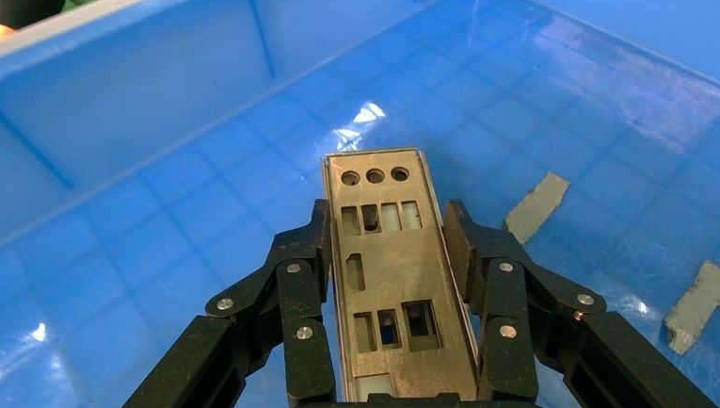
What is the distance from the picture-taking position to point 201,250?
0.193 meters

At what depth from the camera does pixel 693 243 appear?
0.598 feet

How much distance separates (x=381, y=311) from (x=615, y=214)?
127mm

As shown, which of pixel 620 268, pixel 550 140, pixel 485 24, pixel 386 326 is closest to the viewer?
pixel 386 326

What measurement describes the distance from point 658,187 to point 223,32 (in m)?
0.230

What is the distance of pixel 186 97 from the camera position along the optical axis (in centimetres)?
21.6

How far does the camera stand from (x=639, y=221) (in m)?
0.190

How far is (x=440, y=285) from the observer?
0.493 ft

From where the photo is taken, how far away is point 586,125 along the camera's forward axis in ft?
0.739

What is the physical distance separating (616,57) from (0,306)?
1.170 ft

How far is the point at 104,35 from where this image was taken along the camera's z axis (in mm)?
172

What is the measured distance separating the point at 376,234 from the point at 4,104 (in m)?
0.159

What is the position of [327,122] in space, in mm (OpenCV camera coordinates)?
(-19, -47, 237)

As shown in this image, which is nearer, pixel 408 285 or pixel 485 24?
pixel 408 285

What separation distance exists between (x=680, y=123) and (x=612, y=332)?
189mm

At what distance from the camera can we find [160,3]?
180 millimetres

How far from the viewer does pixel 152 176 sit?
0.723 feet

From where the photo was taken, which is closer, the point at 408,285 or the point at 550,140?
the point at 408,285

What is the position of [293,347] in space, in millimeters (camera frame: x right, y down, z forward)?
(-15, 32, 90)

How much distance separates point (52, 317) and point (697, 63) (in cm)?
36.2

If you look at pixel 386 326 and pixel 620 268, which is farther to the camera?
pixel 620 268

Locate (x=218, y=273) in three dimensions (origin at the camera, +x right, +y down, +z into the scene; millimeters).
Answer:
(-64, 32, 185)

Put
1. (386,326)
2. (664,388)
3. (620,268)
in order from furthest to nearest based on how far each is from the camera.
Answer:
(620,268), (386,326), (664,388)
